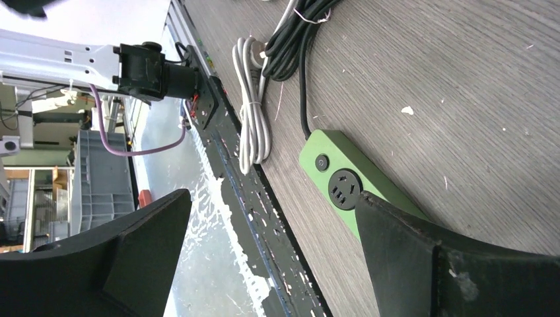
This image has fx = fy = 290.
<question>distance from camera to the spot at (286, 72)?</question>
<answer>The spot at (286, 72) sits about 348mm away.</answer>
<question>Is the spot at (428, 97) nearer to the camera than the spot at (502, 176), or the other way round?</question>
<answer>The closer one is the spot at (502, 176).</answer>
<question>Which object, the spot at (159, 152) or the spot at (505, 204), has more distance to the camera?</question>
<answer>Probably the spot at (159, 152).</answer>
<question>camera to the spot at (138, 265) distance pls</question>
<answer>Close to 95mm.</answer>
<question>Need depth of the spot at (466, 44) from the camera.</question>
<answer>Roughly 200mm.</answer>
<question>Length of the straight line joining the spot at (138, 265) and the spot at (159, 152)?</question>
<answer>My estimate is 728mm.</answer>
